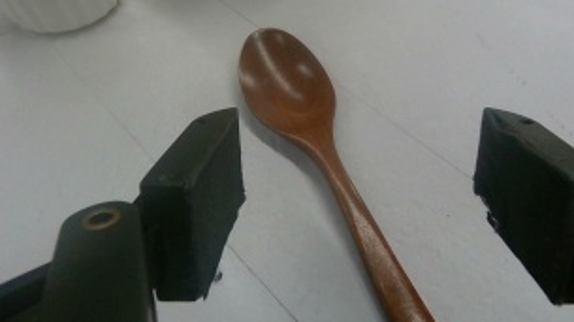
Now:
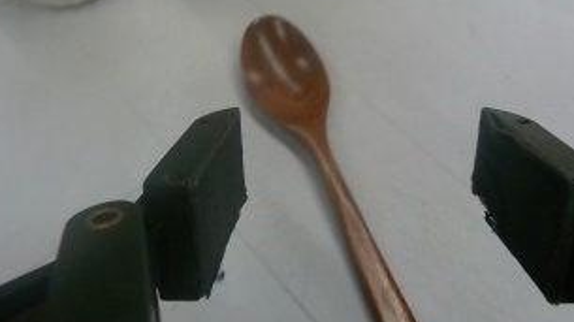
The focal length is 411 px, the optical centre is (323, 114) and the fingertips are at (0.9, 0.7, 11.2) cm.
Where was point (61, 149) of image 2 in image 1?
[46, 170]
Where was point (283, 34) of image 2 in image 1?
[283, 44]
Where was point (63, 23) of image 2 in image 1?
[58, 49]
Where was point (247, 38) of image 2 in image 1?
[245, 50]
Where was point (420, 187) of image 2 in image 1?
[441, 197]
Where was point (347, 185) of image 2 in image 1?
[358, 195]
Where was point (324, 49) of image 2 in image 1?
[327, 63]
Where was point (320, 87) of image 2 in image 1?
[325, 97]
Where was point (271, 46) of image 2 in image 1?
[271, 55]
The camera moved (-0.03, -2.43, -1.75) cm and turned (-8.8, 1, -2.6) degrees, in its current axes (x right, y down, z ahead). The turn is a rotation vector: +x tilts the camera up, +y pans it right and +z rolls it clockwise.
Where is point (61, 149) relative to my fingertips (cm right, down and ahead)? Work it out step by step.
Match in image 1: (46, 170)
Lens distortion: small
Without the rotation = (46, 170) rotated by (8.8, -1, 2.6) degrees = (37, 94)
Parallax in y = 94 - 149 = -55 px
Pixels from centre = 94 - 114 = -20 px
Depth = (focal length × move down - pixels from centre × move ahead) / parallax = (411 × (-2.43) - (-20) × (-1.75)) / (-55) = (-998.73 - 35) / (-55) = -1033.73 / (-55) = 18.8 cm
Right of the camera = (x - centre x) × depth / focal length = (61 - 323) × 18.8 / 411 = -12.0 cm
Down from the camera = (y - centre y) × depth / focal length = (149 - 114) × 18.8 / 411 = 1.6 cm
From the fingertips = (right, down, depth) - fingertips = (-12.0, 1.6, 18.8) - (0.9, 0.7, 11.2) = (-12.9, 0.9, 7.6) cm
Between the fingers? no
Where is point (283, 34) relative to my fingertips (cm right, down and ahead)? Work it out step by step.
Match in image 1: (283, 44)
Lens distortion: small
Without the rotation = (283, 44) rotated by (8.8, -1, 2.6) degrees = (279, -25)
Parallax in y = -25 - 34 = -59 px
Pixels from centre = -25 - 114 = -139 px
Depth = (focal length × move down - pixels from centre × move ahead) / parallax = (411 × (-2.43) - (-139) × (-1.75)) / (-59) = (-998.73 - 243.25) / (-59) = -1241.98 / (-59) = 21.1 cm
Right of the camera = (x - centre x) × depth / focal length = (283 - 323) × 21.1 / 411 = -2.1 cm
Down from the camera = (y - centre y) × depth / focal length = (34 - 114) × 21.1 / 411 = -4.1 cm
From the fingertips = (right, down, depth) - fingertips = (-2.1, -4.1, 21.1) - (0.9, 0.7, 11.2) = (-3.0, -4.8, 9.9) cm
Between the fingers? no
